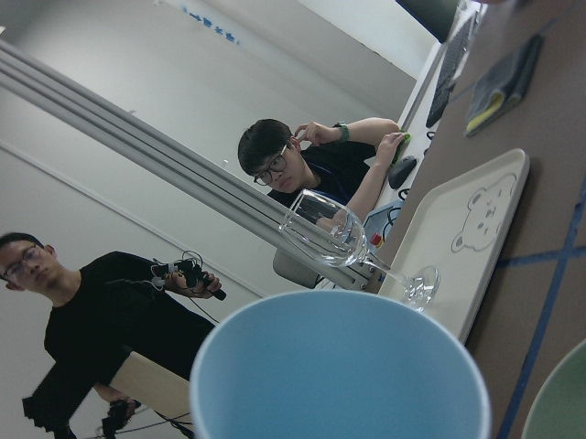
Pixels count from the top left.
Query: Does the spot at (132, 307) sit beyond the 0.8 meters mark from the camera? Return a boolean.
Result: true
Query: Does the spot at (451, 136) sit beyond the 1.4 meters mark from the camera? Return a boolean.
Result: false
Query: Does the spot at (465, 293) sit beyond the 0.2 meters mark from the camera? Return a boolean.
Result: true
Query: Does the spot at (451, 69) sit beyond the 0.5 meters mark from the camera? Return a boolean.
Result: true
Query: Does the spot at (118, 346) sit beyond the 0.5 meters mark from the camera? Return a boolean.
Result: true
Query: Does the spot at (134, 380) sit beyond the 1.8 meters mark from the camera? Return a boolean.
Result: false
